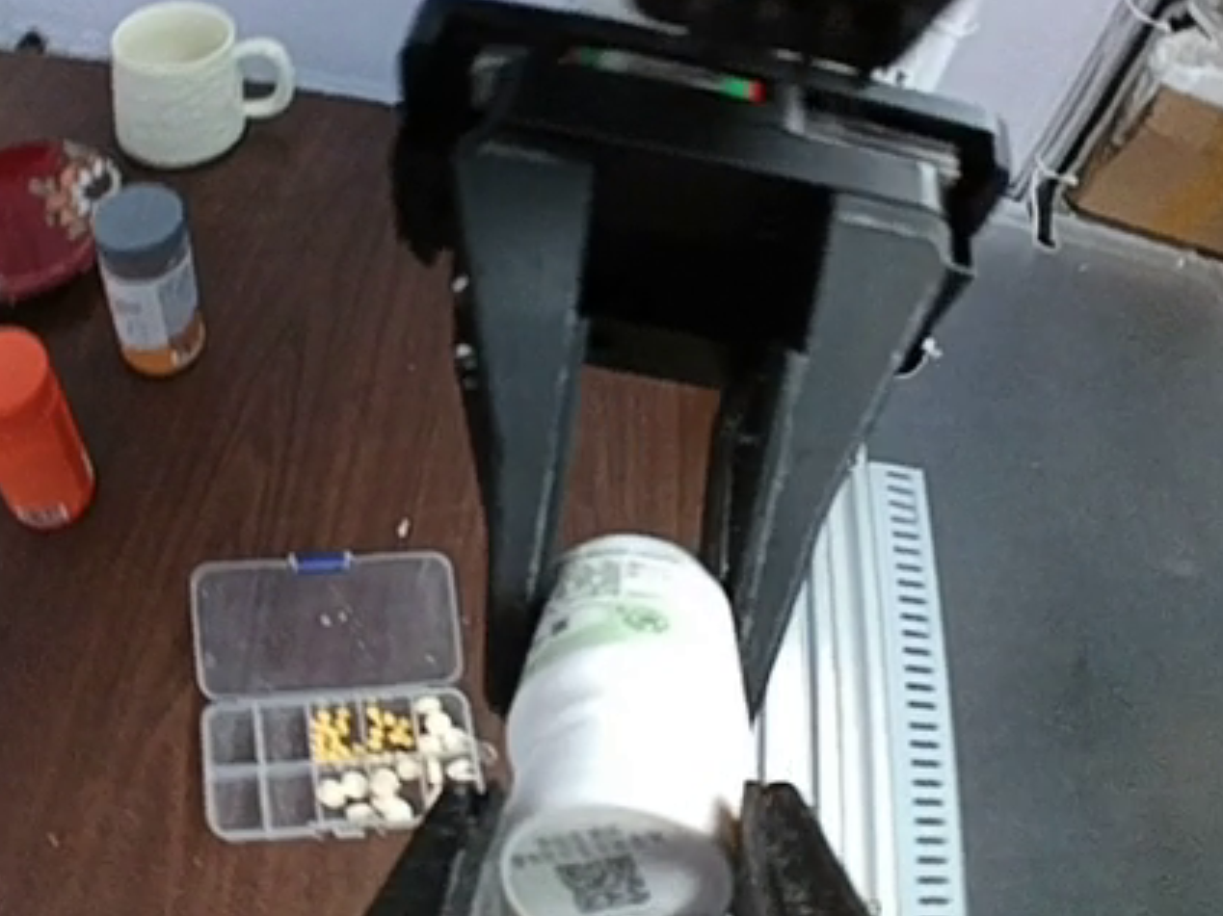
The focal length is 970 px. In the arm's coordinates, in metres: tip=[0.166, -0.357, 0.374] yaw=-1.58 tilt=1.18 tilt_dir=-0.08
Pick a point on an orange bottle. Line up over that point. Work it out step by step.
Orange bottle: at (7, 391)
Spot straight below the gripper: (619, 830)
Offset right in the picture ≈ -0.242 m
Offset up in the picture ≈ 0.217 m
Picture right, in the arm's axes = (cos(yaw), sin(yaw)) = (cos(-1.58), sin(-1.58)) = (-0.009, -1.000)
Picture up, in the arm's axes = (-sin(yaw), cos(yaw)) = (1.000, -0.009)
Move = offset right · picture right + offset up · picture up = -0.242 · (-0.009, -1.000) + 0.217 · (1.000, -0.009) = (0.219, 0.240) m
Target = tip + move = (0.166, -0.357) + (0.219, 0.240) = (0.385, -0.117) m
Distance to move = √(0.219² + 0.240²) = 0.325 m
Lined up before moving (within 0.02 m)? 0.325 ≥ 0.02, so no
